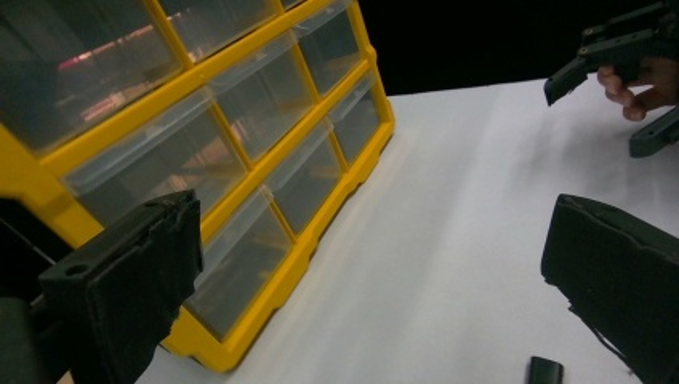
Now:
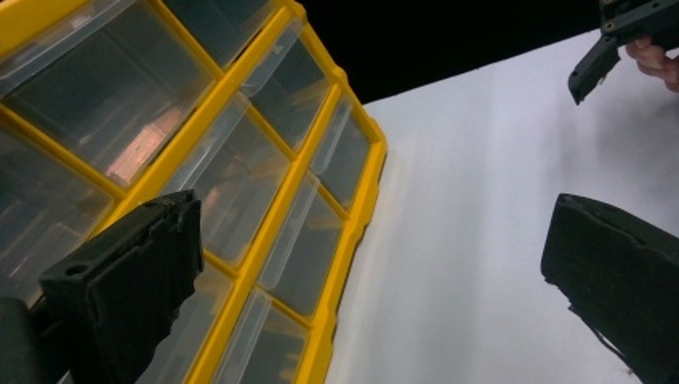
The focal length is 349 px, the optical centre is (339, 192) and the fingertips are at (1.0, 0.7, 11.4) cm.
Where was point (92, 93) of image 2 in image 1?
out of view
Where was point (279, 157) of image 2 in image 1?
[305, 98]
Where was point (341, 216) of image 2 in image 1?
[342, 168]
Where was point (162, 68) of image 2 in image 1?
out of view
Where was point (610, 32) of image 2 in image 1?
[583, 55]
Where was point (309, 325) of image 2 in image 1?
[295, 240]
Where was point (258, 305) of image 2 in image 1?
[261, 197]
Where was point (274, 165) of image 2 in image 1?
[299, 104]
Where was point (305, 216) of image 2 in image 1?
[315, 148]
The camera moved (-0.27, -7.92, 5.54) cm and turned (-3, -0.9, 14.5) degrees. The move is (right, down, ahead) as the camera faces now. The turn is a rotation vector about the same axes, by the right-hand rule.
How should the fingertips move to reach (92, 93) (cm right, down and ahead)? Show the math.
Same point in image 1: out of view, so can't triangulate
Depth ~ 19.9 cm
Right of the camera ~ -14.3 cm
Down from the camera ~ -5.7 cm
Offset = (right, down, depth) - fingertips = (-14.3, -5.7, 19.9) - (1.0, 0.7, 11.4) = (-15.3, -6.4, 8.5) cm
If I closed now, would that point be between the fingertips? no
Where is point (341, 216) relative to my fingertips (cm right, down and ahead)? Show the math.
Same point in image 1: (342, 168)
Lens distortion: small
With the camera's turn undone = (342, 168) rotated by (3, 0.9, -14.5) degrees = (339, 149)
Parallax in y = 149 - 216 = -67 px
Pixels from centre = 149 - 192 = -43 px
Depth = (focal length * move down - pixels from centre * move ahead) / parallax = (349 * (-7.92) - (-43) * 5.54) / (-67) = (-2764.08 - (-238.22)) / (-67) = -2525.86 / (-67) = 37.7 cm
Right of the camera = (x - centre x) * depth / focal length = (341 - 339) * 37.7 / 349 = 0.2 cm
Down from the camera = (y - centre y) * depth / focal length = (216 - 192) * 37.7 / 349 = 2.6 cm
Offset = (right, down, depth) - fingertips = (0.2, 2.6, 37.7) - (1.0, 0.7, 11.4) = (-0.8, 1.9, 26.3) cm
If I closed now, would that point be between the fingertips? no
